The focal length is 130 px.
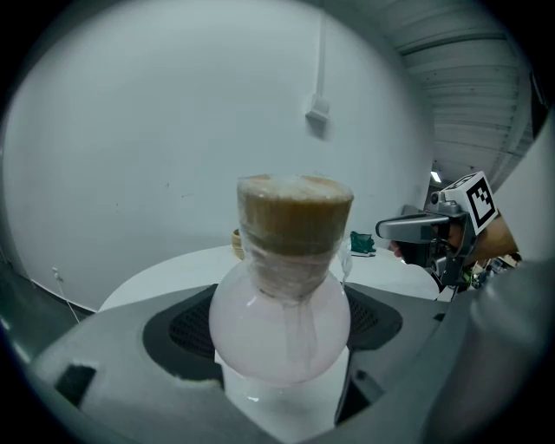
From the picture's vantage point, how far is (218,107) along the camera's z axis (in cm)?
33.3

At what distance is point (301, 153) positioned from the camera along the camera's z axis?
0.48 metres

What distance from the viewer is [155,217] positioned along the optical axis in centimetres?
38.1

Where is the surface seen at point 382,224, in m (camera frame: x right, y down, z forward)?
(0.157, 0.005, 0.165)

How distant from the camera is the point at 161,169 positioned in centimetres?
34.0

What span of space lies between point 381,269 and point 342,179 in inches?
17.62

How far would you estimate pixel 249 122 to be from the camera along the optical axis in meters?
0.39

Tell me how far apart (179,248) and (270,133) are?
564 mm

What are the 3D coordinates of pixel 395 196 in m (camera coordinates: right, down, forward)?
(0.917, -0.193, 0.816)

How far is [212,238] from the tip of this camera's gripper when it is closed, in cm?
45.8

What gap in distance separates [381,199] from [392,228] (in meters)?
0.83

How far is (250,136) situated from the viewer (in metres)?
0.41

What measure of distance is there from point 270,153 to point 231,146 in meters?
0.14

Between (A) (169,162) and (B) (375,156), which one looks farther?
(B) (375,156)

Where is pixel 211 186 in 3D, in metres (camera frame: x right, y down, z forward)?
(-0.233, -0.119, 0.421)

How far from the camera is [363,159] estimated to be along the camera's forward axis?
0.59 meters

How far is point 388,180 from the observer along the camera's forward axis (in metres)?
0.73

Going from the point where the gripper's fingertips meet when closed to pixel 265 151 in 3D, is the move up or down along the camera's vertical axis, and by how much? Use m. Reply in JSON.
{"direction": "up", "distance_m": 0.306}

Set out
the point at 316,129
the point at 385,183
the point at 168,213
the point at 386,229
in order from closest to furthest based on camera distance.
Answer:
1. the point at 386,229
2. the point at 168,213
3. the point at 316,129
4. the point at 385,183

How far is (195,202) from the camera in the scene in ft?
1.38

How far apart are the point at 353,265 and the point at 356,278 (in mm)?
81

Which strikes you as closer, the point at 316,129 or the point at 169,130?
the point at 169,130

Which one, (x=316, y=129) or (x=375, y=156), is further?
(x=375, y=156)

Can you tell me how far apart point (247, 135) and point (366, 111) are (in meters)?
0.66

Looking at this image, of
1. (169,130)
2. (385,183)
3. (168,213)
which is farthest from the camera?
(385,183)

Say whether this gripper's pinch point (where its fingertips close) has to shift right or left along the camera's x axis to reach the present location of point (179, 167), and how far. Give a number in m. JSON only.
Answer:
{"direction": "left", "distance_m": 0.340}

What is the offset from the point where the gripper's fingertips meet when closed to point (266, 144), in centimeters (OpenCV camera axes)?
(-4.8, -33.0, 32.2)
